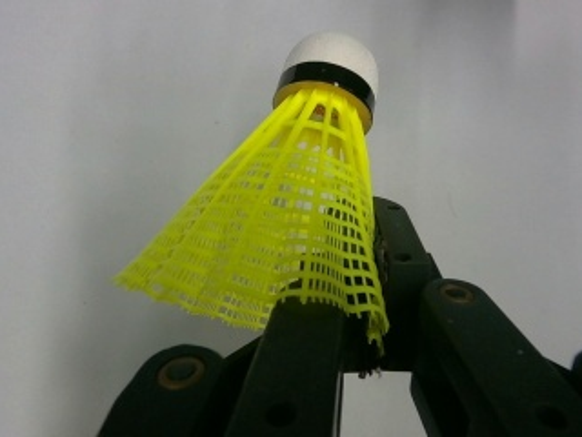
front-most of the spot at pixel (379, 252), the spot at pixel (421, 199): The spot at pixel (379, 252)
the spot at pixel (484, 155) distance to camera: 0.173 metres
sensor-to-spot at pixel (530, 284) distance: 0.165 metres
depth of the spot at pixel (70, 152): 0.179 metres
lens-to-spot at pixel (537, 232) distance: 0.168 metres
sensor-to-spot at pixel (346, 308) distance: 0.073 metres
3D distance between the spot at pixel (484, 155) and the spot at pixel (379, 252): 0.116 metres
